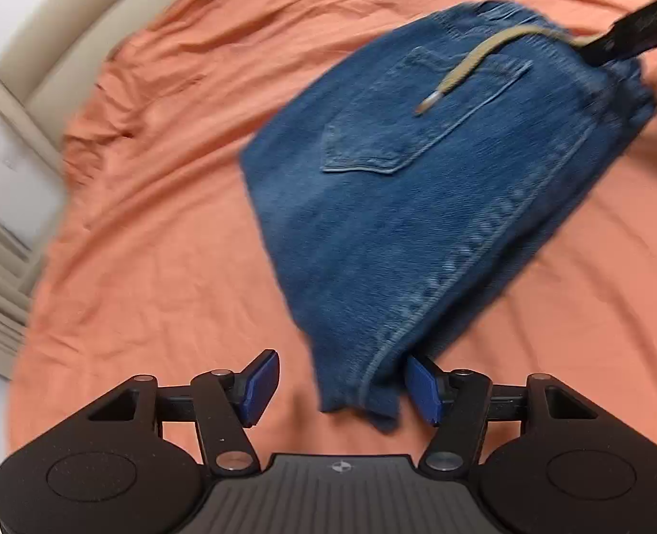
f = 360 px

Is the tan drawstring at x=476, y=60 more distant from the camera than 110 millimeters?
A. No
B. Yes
B. Yes
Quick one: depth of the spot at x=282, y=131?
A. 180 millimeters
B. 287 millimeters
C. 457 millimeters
B. 287 millimeters
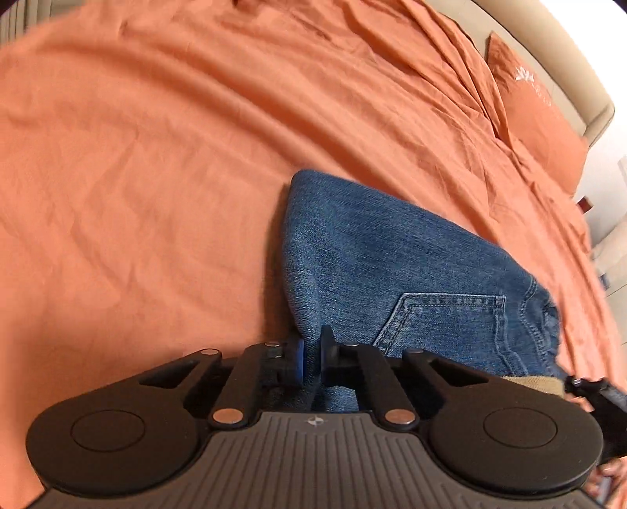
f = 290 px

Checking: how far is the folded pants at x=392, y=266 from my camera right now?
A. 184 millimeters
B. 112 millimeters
A. 184 millimeters
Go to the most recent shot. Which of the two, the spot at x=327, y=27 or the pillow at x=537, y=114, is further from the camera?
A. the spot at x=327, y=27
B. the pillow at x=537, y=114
B. the pillow at x=537, y=114
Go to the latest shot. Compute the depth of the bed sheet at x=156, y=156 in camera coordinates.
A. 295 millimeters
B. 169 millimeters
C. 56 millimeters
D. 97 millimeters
B. 169 millimeters
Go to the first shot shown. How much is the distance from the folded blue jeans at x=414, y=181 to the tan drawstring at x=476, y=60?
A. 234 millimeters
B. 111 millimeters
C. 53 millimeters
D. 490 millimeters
B. 111 millimeters
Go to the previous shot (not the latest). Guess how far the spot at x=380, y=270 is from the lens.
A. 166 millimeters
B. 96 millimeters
A. 166 millimeters
